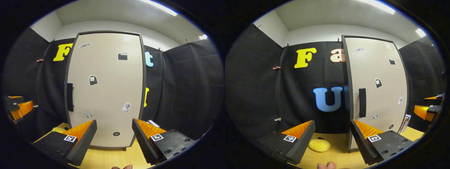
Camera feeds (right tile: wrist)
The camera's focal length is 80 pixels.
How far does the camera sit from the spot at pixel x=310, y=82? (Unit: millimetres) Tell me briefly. Roughly 789 mm from the viewpoint.
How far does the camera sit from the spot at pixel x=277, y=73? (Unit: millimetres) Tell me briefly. Roughly 714 mm from the viewpoint.
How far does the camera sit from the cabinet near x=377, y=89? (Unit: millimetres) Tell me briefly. Roughly 303 mm from the viewpoint.
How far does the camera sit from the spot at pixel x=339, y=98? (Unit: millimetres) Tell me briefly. Roughly 791 mm from the viewpoint.
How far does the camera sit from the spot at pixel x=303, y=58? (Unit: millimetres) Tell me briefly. Roughly 818 mm from the viewpoint.
